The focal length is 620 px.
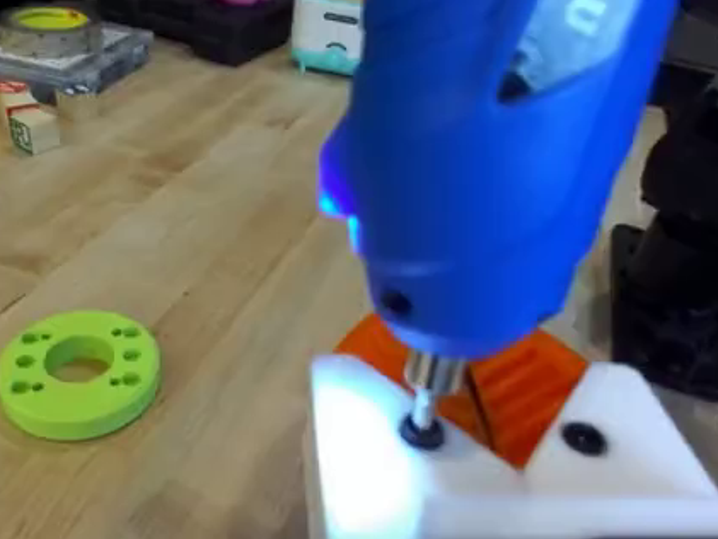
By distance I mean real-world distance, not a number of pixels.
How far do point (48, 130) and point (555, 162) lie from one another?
54.5 cm

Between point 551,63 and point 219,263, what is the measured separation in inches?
14.83

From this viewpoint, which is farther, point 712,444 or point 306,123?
point 306,123

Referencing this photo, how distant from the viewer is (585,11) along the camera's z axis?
11.0cm

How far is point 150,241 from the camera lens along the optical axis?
18.53 inches

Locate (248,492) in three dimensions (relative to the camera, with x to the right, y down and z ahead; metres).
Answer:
(-0.057, 0.114, 0.313)

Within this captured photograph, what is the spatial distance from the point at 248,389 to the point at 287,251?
0.150m

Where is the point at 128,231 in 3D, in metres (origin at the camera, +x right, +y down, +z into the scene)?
(-0.183, -0.031, 0.476)

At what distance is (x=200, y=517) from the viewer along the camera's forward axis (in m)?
0.296

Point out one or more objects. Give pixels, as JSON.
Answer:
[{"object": "white holder", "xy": [362, 476]}]

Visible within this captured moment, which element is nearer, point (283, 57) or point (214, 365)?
point (214, 365)

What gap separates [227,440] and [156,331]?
99 mm

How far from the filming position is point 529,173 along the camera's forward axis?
120mm

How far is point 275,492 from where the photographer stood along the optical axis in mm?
316

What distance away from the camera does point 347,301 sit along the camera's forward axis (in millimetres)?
453

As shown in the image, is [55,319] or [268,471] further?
[55,319]

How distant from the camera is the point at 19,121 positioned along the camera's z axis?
535 mm

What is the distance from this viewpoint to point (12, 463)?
0.980 ft
